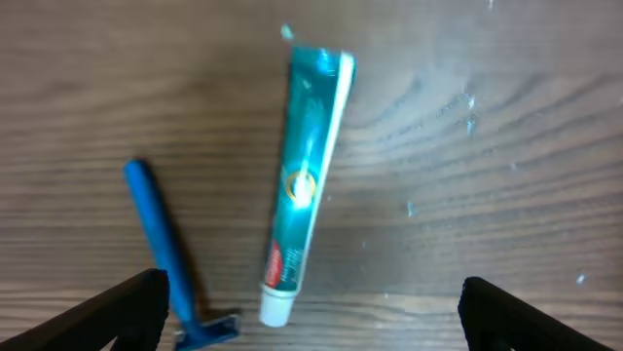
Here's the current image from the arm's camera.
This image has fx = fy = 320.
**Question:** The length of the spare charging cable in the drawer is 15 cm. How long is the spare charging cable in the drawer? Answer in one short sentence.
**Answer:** The spare charging cable is 15 cm long.

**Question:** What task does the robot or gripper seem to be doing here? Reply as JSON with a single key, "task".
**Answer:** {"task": "reaching for small items lying on a surface, possibly to pick one up"}

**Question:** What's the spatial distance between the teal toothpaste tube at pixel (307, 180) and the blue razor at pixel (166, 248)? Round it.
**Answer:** About 0.09 m apart.

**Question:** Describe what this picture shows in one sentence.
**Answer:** A teal tube with a white cap and a blue razor lie on a brown, wood-grained surface, with dark gripper fingers at the lower edges of the view.

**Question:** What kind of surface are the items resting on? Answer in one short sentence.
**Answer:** They are resting on a brown surface with a wood-grain look.

